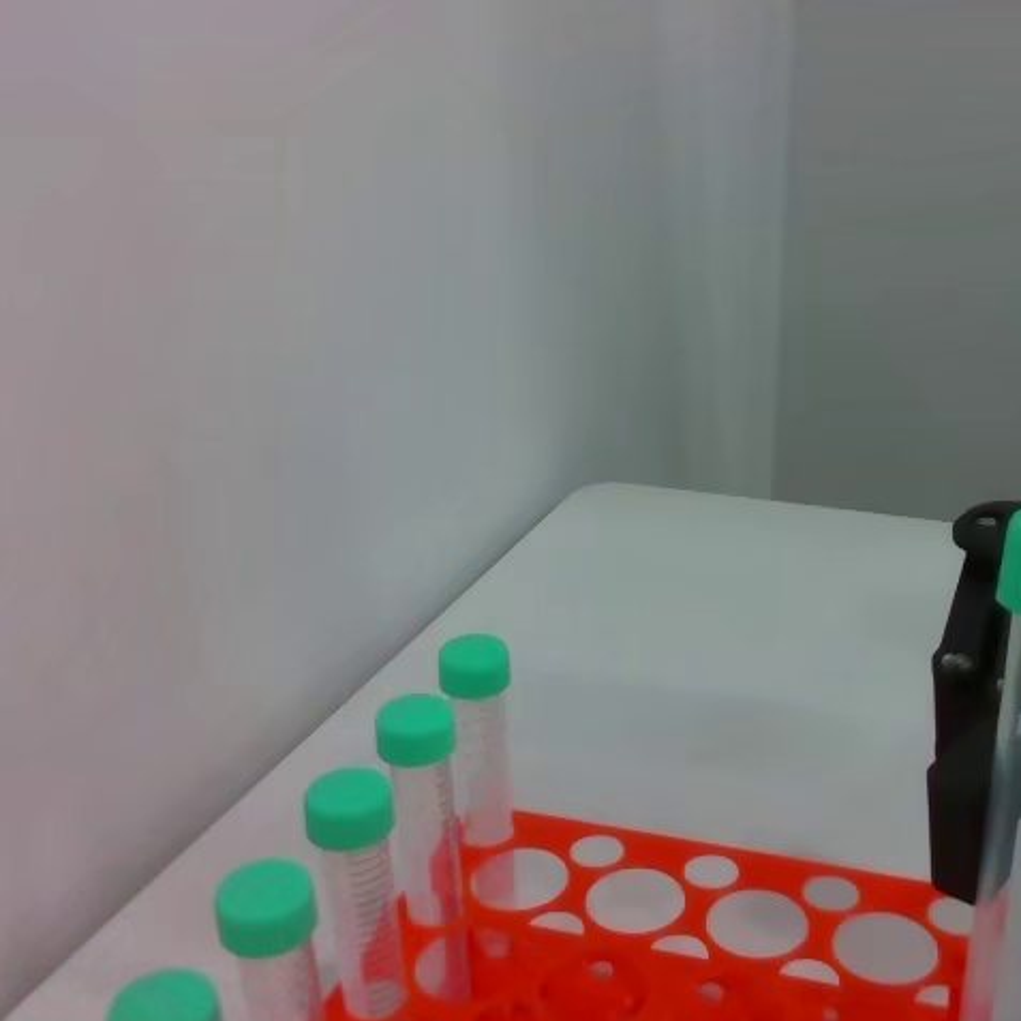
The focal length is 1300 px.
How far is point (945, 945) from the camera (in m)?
0.358
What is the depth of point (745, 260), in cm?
97.9
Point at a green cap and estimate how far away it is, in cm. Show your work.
Pixel: (264, 904)
Edge pixels: (217, 908), (315, 908)
Apparent size = 315 − 217 = 98 px
Real size ≈ 2.0 cm
Depth = focal length × real size ÷ apparent size = 1300 × 2.0 ÷ 98 = 26.5 cm
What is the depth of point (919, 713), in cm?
55.7
